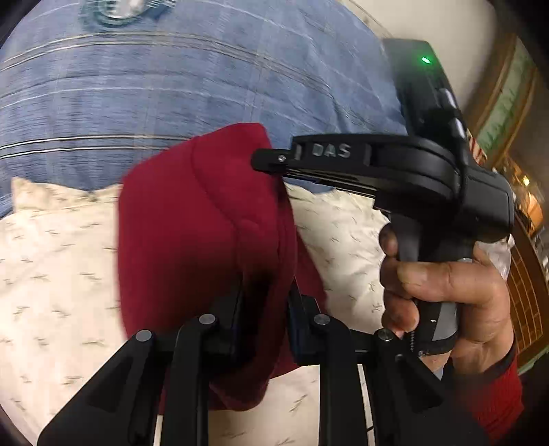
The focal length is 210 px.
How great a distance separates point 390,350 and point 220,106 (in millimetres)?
320

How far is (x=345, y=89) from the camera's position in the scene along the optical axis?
329 millimetres

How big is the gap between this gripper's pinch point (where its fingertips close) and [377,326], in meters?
0.213

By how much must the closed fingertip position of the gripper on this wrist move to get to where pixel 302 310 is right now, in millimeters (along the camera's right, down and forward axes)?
(16, 2, -45)

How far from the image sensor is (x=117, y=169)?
240 millimetres

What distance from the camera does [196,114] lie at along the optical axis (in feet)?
0.842

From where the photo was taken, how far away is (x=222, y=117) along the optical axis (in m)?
0.275

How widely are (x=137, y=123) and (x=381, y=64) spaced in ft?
1.676

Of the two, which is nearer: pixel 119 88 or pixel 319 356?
pixel 319 356

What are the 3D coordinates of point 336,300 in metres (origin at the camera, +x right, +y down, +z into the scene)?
(0.093, 0.098, 0.251)

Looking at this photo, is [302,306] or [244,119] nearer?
[302,306]

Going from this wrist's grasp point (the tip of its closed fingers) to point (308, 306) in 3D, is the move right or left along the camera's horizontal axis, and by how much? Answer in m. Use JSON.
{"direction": "right", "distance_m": 0.020}

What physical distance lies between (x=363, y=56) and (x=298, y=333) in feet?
1.630

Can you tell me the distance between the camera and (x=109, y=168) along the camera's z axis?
0.233 metres

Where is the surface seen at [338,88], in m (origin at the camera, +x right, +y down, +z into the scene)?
(0.138, -0.256, 0.319)

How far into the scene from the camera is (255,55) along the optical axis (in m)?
0.242

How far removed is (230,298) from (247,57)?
1.044ft

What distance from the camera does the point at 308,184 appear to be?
0.403 meters

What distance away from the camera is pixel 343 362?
0.053 m

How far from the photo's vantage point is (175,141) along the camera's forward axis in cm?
26.2

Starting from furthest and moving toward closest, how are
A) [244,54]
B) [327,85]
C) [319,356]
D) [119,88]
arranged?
[327,85] > [244,54] > [119,88] > [319,356]

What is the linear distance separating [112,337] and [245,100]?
0.339 m

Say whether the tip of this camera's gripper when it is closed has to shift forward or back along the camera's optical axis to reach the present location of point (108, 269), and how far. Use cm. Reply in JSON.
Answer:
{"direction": "forward", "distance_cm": 4.4}

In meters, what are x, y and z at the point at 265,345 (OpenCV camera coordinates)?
(0.000, 0.063, 0.096)

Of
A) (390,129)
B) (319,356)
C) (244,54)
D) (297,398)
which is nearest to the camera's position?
(319,356)

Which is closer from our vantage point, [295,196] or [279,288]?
[279,288]

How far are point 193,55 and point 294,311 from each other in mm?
318
